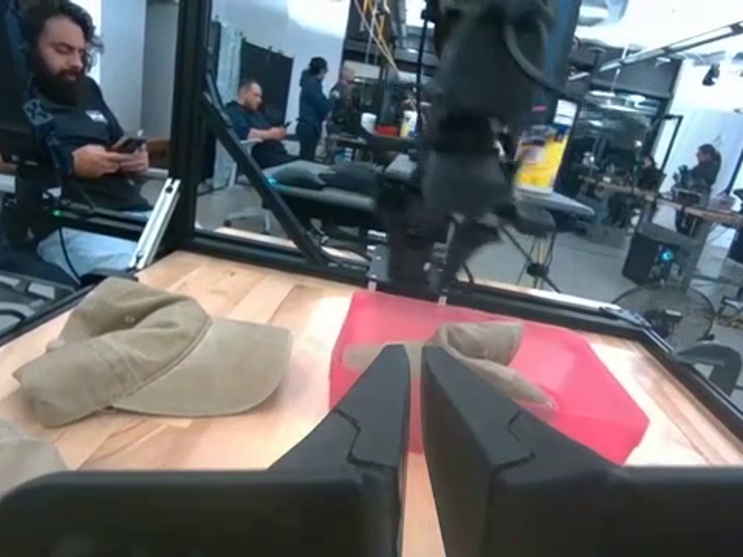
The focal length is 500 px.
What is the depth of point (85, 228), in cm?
80.0
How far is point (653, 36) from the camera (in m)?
4.449
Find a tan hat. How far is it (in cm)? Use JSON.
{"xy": [144, 356], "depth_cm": 38.7}
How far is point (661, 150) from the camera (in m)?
4.679
